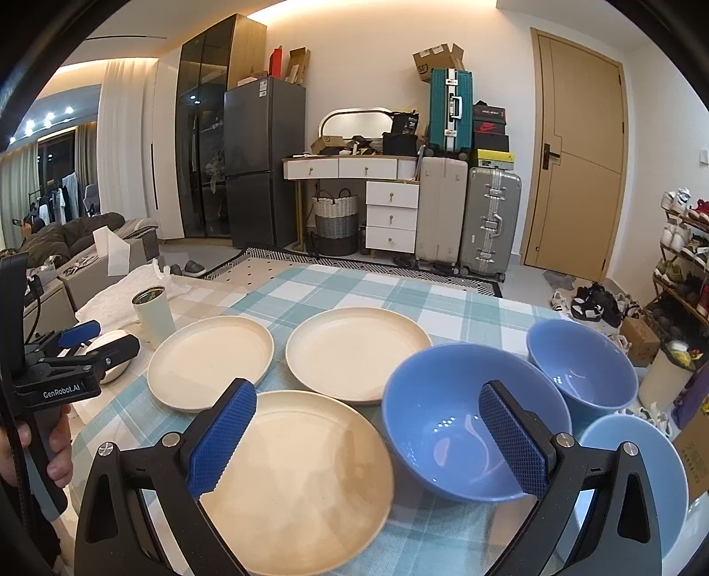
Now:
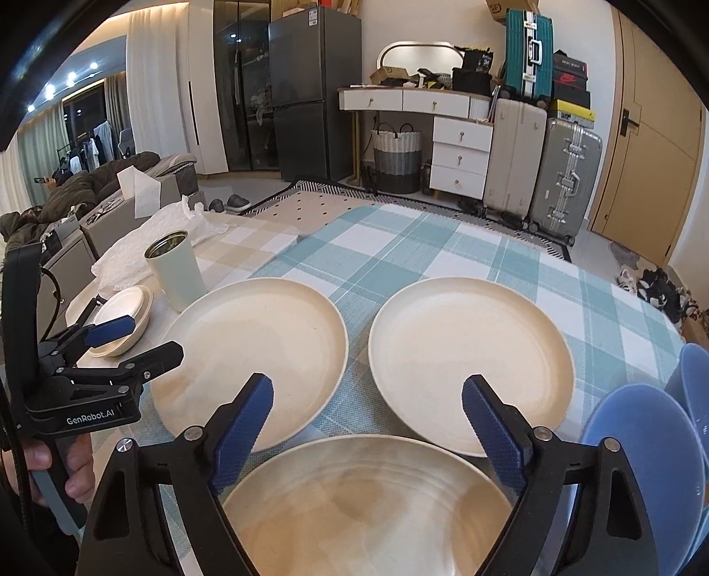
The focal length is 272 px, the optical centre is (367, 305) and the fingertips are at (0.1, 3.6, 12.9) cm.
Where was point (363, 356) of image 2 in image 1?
[285, 365]
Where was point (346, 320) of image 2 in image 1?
[275, 340]
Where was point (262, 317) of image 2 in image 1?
[223, 342]
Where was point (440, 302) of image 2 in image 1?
[338, 325]
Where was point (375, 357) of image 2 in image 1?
[294, 366]
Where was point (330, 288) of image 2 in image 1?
[267, 323]
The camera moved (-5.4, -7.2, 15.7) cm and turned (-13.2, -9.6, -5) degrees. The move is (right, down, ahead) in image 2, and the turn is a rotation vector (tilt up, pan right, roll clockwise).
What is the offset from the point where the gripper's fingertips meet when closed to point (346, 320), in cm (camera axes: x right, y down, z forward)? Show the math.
Match in image 1: (275, 340)
Lens distortion: small
Corrected for the turn = (275, 340) rotated by (13.2, 9.6, 5) degrees = (324, 271)
Shift in y = 271 - 320 = -49 px
Pixels from centre = 271 - 305 = -34 px
Depth = (focal length × move down - pixels from centre × move ahead) / shift = (272 × (-7.2) - (-34) × 15.7) / (-49) = (-1958.4 - (-533.8)) / (-49) = -1424.6 / (-49) = 29.1 cm
Right of the camera = (x - centre x) × depth / focal length = (346 - 367) × 29.1 / 272 = -2.2 cm
Down from the camera = (y - centre y) × depth / focal length = (320 - 305) × 29.1 / 272 = 1.6 cm
From the fingertips = (right, down, depth) - fingertips = (-2.2, 1.6, 29.1) - (0.1, 3.6, 12.9) = (-2.3, -2.0, 16.2) cm
Between the fingers? no
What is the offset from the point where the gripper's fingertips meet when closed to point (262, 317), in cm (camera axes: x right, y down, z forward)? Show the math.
Match in image 1: (223, 342)
Lens distortion: large, but it mostly cancels out here
Corrected for the turn = (223, 342) rotated by (13.2, 9.6, 5) degrees = (277, 269)
Shift in y = 269 - 317 = -48 px
Pixels from centre = 269 - 305 = -36 px
Depth = (focal length × move down - pixels from centre × move ahead) / shift = (272 × (-7.2) - (-36) × 15.7) / (-48) = (-1958.4 - (-565.2)) / (-48) = -1393.2 / (-48) = 29.0 cm
Right of the camera ≈ -11.8 cm
Down from the camera ≈ 1.3 cm
From the fingertips = (right, down, depth) - fingertips = (-11.8, 1.3, 29.0) - (0.1, 3.6, 12.9) = (-11.9, -2.3, 16.1) cm
Between the fingers? no
